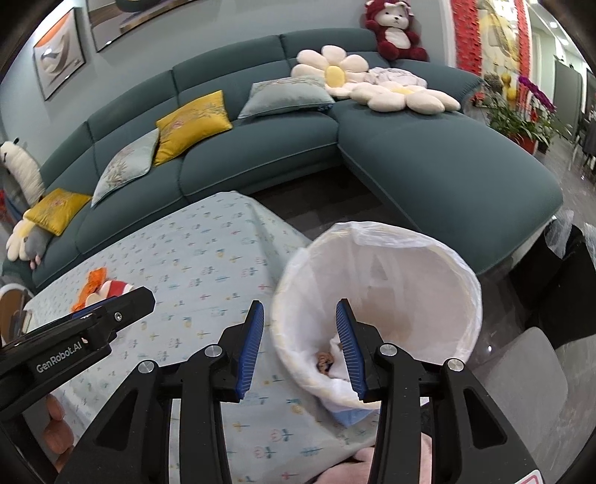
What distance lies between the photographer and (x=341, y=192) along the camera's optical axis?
3.756 feet

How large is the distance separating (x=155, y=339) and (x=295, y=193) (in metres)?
1.03

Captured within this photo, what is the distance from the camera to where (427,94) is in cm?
68.6

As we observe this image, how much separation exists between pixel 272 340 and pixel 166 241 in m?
0.35

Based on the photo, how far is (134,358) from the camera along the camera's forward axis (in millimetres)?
270

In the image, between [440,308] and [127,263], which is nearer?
[440,308]

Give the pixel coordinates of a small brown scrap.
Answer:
(324, 361)

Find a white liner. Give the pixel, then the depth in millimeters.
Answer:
(376, 298), 407 millimeters

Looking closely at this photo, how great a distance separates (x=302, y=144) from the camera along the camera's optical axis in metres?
0.86

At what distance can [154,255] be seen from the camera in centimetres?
42.2

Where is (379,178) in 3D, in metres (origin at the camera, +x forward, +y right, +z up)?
(0.649, 0.243, 0.217)

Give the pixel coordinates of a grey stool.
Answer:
(536, 357)

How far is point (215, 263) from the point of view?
37.0 cm

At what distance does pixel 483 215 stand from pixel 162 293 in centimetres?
68.0

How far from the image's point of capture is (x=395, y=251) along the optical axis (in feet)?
1.05

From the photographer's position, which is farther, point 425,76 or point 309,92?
point 425,76

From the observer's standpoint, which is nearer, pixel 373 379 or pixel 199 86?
pixel 373 379

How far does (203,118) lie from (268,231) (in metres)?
0.79

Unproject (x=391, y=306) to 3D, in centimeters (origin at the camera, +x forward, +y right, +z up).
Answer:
(39.7, 17.1, -10.5)

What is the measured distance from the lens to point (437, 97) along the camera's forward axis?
681mm
